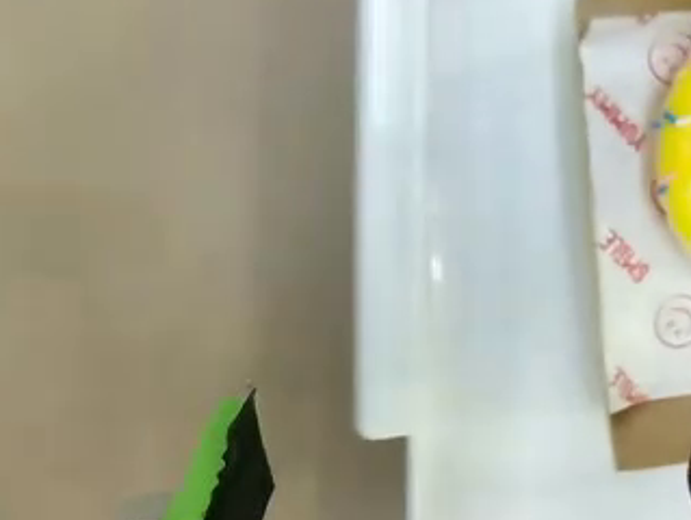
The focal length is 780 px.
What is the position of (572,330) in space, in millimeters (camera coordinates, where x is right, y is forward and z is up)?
(71, 240, -23)

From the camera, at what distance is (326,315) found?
24.8 centimetres

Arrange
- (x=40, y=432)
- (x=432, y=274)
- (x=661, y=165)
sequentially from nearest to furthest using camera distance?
(x=661, y=165), (x=432, y=274), (x=40, y=432)

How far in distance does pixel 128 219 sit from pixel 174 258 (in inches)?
0.76

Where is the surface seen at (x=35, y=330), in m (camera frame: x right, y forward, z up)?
(-0.105, 0.252, -0.025)

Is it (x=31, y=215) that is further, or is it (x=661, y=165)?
(x=31, y=215)

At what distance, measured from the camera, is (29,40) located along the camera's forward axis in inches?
9.40

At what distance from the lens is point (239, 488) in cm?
12.8

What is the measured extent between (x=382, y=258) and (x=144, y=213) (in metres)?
0.080

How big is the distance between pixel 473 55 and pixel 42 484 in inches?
8.11

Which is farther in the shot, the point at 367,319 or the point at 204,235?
the point at 204,235

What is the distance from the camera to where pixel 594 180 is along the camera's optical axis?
0.751 ft

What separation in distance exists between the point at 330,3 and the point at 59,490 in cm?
18.9

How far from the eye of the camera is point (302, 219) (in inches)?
9.60

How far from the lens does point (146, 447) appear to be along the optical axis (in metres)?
0.256

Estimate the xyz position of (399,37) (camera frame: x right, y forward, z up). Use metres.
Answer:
(0.014, 0.211, 0.061)

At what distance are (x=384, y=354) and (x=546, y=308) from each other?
2.18 inches

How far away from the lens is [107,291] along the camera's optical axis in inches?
9.81

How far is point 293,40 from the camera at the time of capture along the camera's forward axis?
9.32 inches

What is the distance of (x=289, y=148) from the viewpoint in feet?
0.791

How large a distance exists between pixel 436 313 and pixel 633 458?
0.250 ft

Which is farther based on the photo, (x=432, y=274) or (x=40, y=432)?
(x=40, y=432)

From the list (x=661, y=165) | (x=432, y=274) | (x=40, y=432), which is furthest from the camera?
(x=40, y=432)
